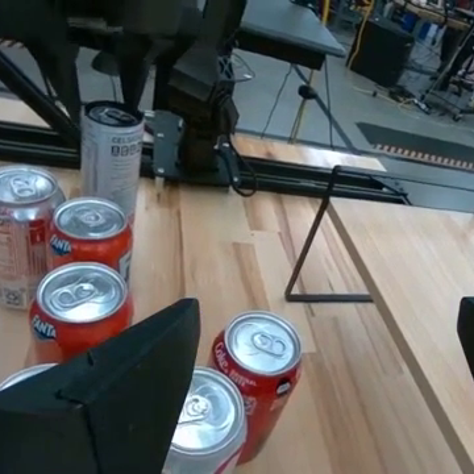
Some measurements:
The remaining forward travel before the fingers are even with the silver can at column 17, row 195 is 224 millimeters.
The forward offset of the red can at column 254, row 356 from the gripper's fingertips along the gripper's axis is 143 millimeters.
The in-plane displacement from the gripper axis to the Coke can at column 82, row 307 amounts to 147 millimeters left and 83 millimeters down.
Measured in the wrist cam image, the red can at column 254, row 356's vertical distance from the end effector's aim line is 117 millimeters down.
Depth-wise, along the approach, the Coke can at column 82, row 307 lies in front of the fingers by 146 millimeters.
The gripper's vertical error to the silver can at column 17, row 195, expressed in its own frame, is 29 millimeters down.
